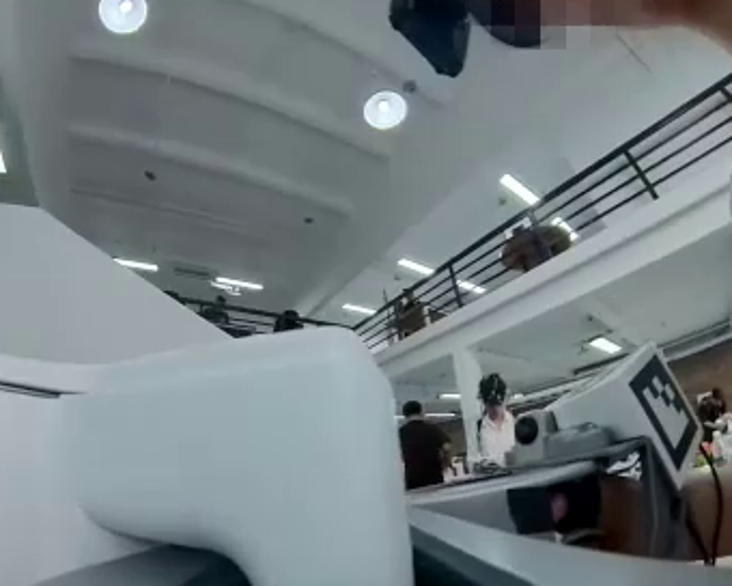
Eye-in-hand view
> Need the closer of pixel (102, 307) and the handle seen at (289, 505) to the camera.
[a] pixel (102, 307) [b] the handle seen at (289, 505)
b
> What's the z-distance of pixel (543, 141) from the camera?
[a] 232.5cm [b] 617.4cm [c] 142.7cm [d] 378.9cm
d
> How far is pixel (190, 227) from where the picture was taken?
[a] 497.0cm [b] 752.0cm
a
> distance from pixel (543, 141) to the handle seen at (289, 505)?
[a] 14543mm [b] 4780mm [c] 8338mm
b
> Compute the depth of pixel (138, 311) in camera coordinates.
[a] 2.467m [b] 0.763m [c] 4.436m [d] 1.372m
a
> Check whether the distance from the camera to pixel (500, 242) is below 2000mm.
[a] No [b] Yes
a
